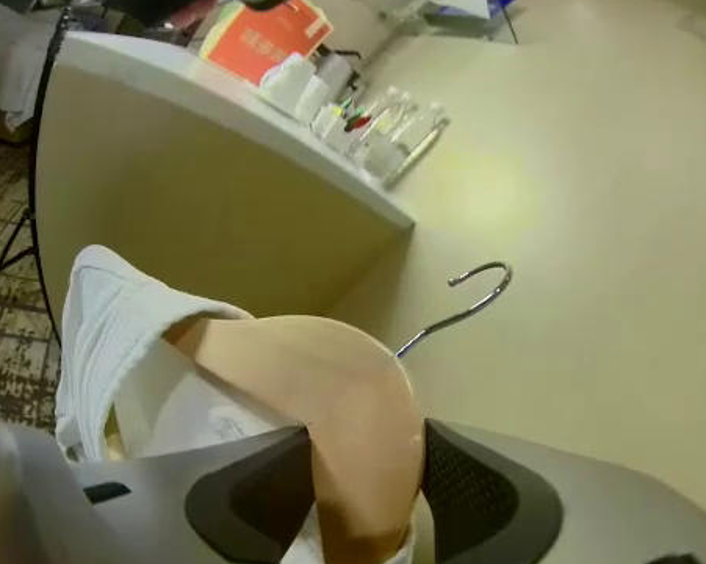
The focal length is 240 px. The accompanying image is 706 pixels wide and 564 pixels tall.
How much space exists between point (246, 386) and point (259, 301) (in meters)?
0.39

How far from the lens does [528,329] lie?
274 millimetres

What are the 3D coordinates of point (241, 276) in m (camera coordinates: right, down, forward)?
(-0.195, -0.011, 0.399)

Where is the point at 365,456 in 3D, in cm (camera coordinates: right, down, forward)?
(0.4, 6.8, 7.9)

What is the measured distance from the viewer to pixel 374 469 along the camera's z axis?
76mm

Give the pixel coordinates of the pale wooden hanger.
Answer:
(338, 379)

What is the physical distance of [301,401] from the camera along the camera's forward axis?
9.1 centimetres

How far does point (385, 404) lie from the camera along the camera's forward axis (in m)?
0.09

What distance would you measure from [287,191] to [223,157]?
95 mm

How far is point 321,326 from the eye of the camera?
3.93 inches

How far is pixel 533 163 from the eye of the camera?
12.04 inches

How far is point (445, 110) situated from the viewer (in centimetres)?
45.4

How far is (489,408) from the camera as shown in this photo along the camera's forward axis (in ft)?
0.94

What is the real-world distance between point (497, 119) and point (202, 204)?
52.1 cm

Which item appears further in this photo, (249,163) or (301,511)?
(249,163)

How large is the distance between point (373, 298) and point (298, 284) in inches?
6.12

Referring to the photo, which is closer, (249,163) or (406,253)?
(249,163)

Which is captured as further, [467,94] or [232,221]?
[467,94]
